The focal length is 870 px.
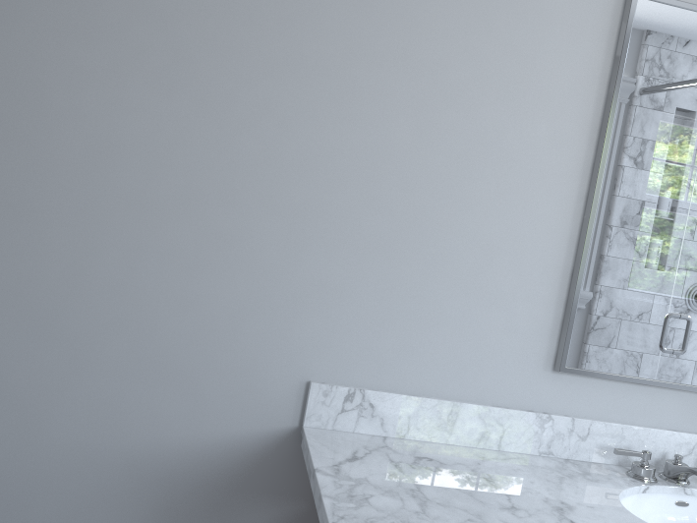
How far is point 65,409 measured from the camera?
207cm

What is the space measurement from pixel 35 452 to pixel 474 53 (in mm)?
1392

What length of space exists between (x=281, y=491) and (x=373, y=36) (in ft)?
3.67

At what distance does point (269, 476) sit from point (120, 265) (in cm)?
62

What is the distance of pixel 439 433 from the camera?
217cm

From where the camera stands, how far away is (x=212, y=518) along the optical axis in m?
2.14

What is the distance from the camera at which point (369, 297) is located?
213cm

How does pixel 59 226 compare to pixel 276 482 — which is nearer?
pixel 59 226

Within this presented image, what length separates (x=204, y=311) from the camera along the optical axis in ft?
6.83

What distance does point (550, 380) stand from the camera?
87.4 inches

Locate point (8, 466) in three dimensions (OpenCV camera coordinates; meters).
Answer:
(-0.77, 0.47, 2.07)

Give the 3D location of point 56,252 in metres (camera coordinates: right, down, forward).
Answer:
(-0.66, -0.02, 2.02)

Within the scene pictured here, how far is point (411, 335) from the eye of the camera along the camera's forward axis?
2157mm

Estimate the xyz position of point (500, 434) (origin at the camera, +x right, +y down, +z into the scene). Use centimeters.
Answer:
(39, 44, 220)

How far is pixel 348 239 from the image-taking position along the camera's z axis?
83.0 inches

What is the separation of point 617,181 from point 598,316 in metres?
0.35

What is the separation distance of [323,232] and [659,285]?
874mm

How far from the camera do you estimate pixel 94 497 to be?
6.89 feet

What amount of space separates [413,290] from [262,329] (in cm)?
38
